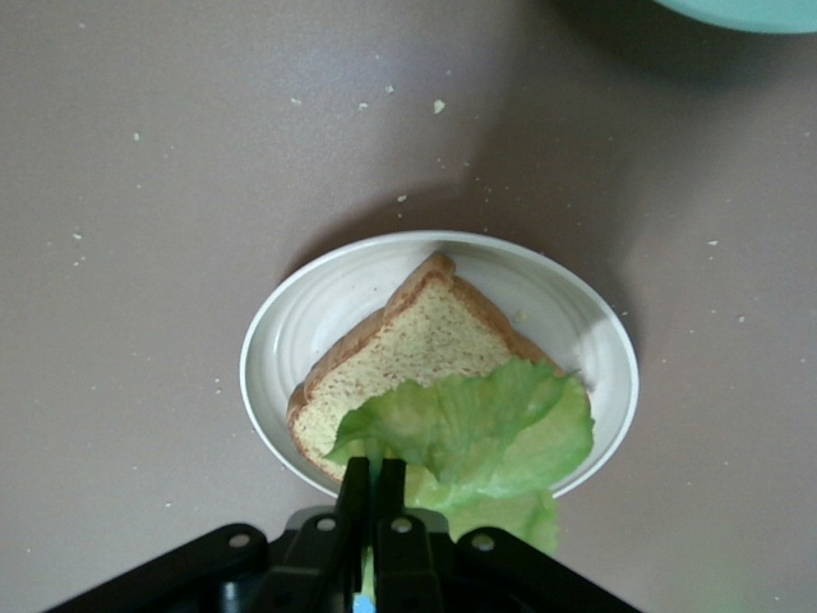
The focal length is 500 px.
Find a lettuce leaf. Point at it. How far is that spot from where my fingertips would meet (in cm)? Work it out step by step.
Where the fingertips would meet: pixel (379, 488), depth ≈ 16.4 cm
Lettuce leaf: pixel (487, 443), depth ≈ 14.7 cm
Forward = object depth - fingertip depth = 14.7 - 16.4 = -1.7 cm
Right of the fingertips ≈ 3.3 cm
Down from the fingertips ≈ -2.0 cm
Distance = sqrt(forward^2 + right^2 + down^2) = sqrt((-1.7)^2 + 3.3^2 + (-2.0)^2) = 4.2 cm
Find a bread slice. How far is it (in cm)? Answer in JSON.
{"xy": [438, 328], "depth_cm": 23.1}
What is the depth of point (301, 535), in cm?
11.4
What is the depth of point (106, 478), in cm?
36.8
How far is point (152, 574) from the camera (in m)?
0.10
